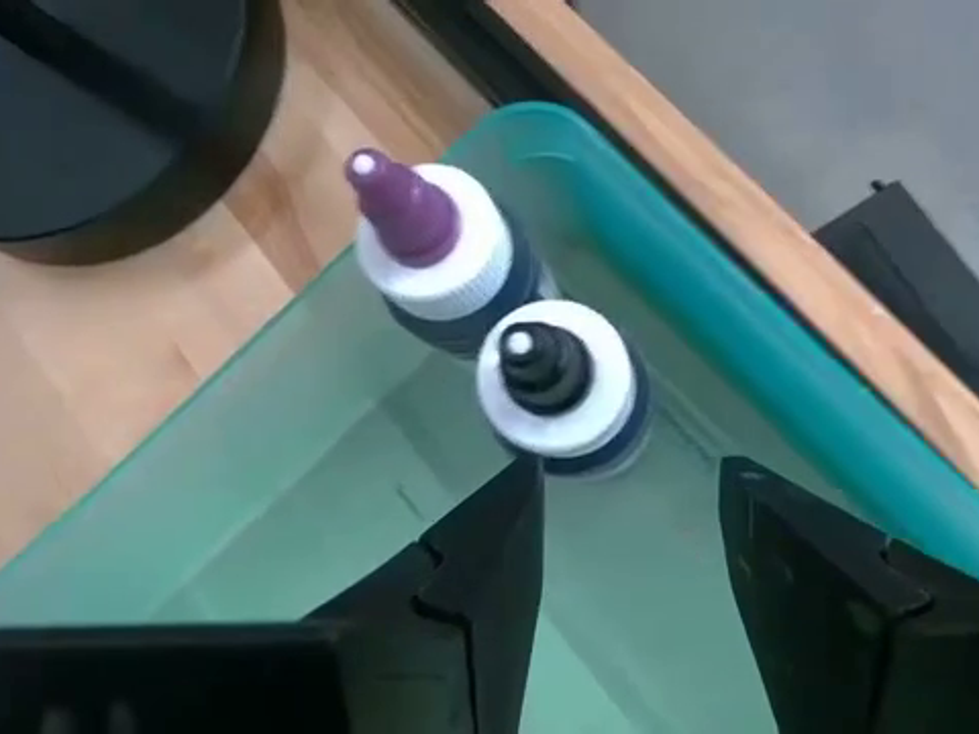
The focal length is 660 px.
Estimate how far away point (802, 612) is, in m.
0.07
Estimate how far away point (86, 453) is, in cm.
23.1
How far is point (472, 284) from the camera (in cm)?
12.2
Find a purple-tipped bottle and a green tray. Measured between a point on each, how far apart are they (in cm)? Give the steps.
Purple-tipped bottle: at (453, 268), depth ~ 12.0 cm
Green tray: at (327, 445), depth ~ 22.0 cm
Offset in the image plane ~ 7.5 cm
Depth offset = 22.0 - 12.0 = 10.0 cm
Total distance = sqrt(offset in the image plane**2 + depth offset**2) = sqrt(7.5**2 + 10.0**2) = 12.5 cm
